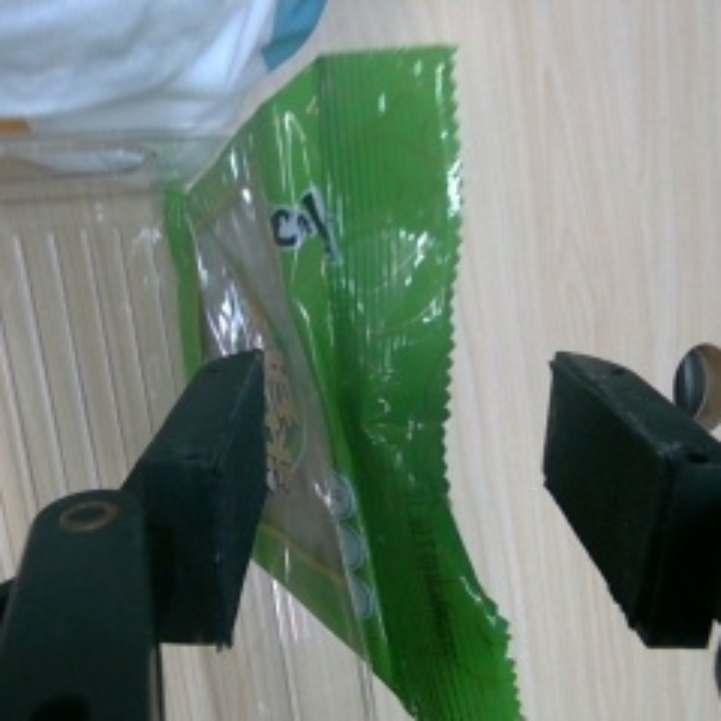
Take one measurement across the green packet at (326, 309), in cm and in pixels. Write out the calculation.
Actual span ≈ 10.1 cm
Edge pixels: (303, 73), (361, 653)
Span in the image = sqrt((361 - 303)^2 + (653 - 73)^2) = 583 px
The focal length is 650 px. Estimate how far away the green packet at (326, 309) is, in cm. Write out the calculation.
Depth = focal length * actual span / span in the image = 650 * 10.1 / 583 = 11.3 cm
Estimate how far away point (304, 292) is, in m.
0.108
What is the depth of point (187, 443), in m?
0.075
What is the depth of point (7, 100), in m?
0.140
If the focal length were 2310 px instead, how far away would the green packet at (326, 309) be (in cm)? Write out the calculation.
Depth = focal length * actual span / span in the image = 2310 * 10.1 / 583 = 40.0 cm
